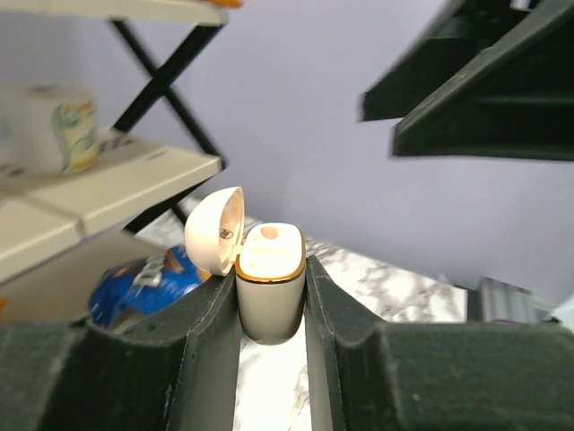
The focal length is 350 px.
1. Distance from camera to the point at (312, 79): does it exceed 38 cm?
Yes.
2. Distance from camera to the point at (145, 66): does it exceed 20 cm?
Yes.
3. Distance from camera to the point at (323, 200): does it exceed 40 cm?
Yes.
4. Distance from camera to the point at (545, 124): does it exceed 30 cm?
No.
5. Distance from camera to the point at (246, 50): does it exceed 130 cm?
No.
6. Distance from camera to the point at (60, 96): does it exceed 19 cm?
Yes.
